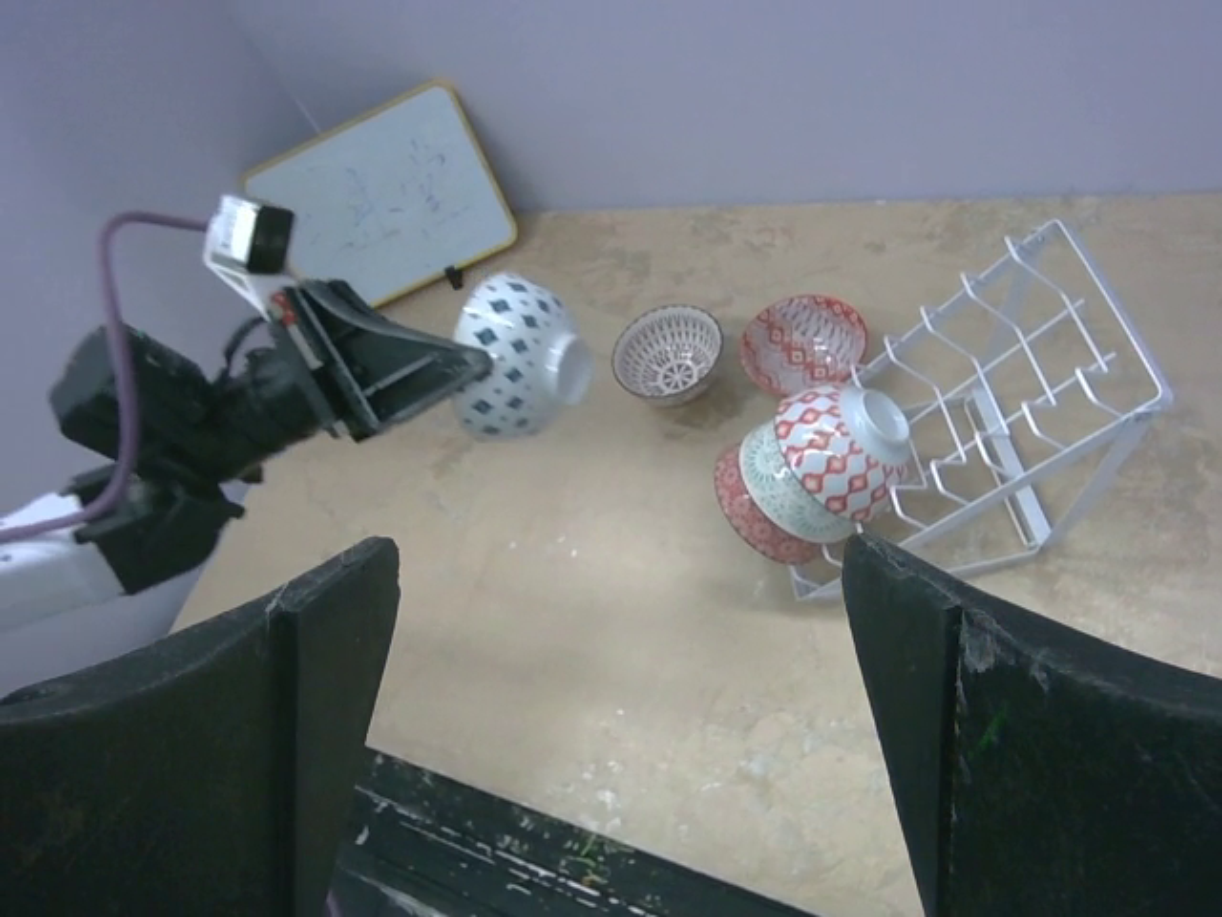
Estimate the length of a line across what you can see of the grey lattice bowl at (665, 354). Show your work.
Actual size ≈ 10.5 cm
Edge pixels: (618, 340), (715, 366)
Size in the image = √((715 - 618)² + (366 - 340)²) = 100 px
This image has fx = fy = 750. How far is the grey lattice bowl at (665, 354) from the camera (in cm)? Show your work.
Distance from the camera = focal length × actual size / size in the image = 750 × 10.5 / 100 = 78.8 cm
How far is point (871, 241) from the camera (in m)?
0.808
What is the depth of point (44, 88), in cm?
73.8
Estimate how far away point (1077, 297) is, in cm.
69.4
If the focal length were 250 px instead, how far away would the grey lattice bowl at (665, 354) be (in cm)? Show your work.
Distance from the camera = focal length × actual size / size in the image = 250 × 10.5 / 100 = 26.2 cm
